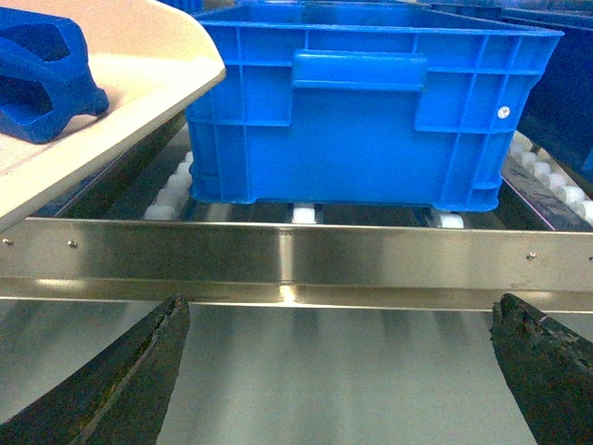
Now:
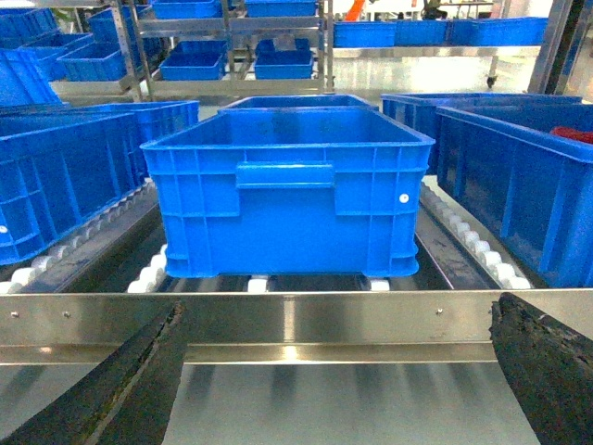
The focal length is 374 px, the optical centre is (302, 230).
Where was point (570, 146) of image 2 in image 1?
out of view
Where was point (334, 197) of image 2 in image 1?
[417, 106]
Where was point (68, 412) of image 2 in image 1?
on the gripper
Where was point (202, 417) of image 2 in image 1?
[220, 353]
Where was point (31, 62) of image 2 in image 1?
out of view
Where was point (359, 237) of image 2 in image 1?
[437, 161]
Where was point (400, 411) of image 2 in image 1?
[429, 352]
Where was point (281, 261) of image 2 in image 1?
[335, 188]
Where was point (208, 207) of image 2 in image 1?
[249, 112]
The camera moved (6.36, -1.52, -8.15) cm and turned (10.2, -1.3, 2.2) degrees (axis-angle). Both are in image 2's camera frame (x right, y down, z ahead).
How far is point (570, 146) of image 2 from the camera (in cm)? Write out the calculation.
Match in image 1: out of view, so can't triangulate
Estimated depth ≈ 38.4 cm
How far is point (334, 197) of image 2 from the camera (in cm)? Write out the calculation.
Match in image 1: (417, 106)
Lens distortion: small
Corrected for the turn = (417, 106) rotated by (-10.2, 1.3, -2.2) degrees = (418, 172)
Parallax in x = 418 − 334 = 84 px
Pixels from centre = 418 − 302 = 116 px
Depth = (focal length × move right − pixels from centre × move ahead) / parallax = (374 × 6.36 − 116 × (-8.15)) / 84 = (2378.64 − (-945.4)) / 84 = 3324.04 / 84 = 39.6 cm
